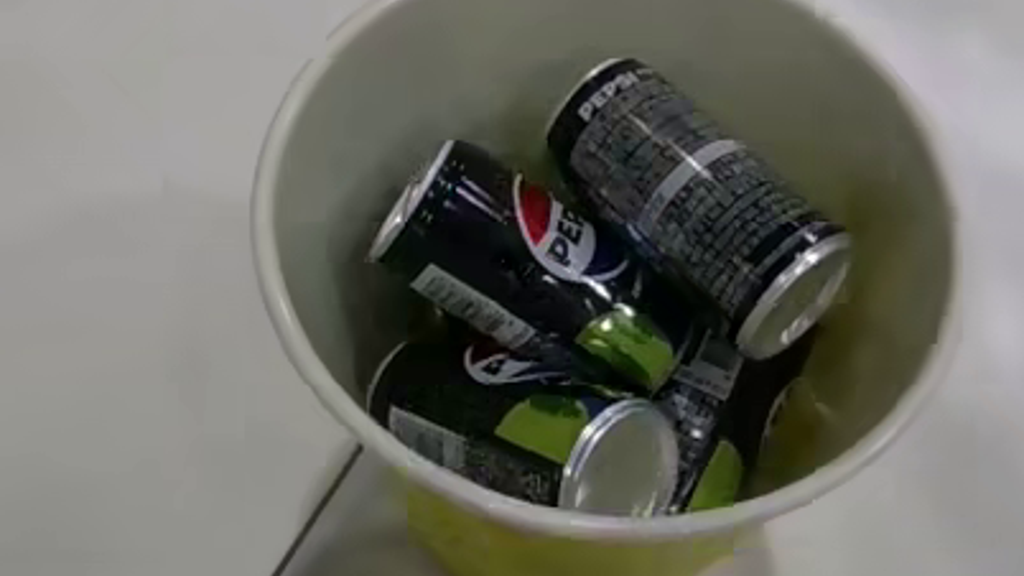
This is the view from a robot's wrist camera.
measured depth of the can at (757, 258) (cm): 31
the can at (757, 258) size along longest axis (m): 0.11
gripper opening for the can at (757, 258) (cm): 5
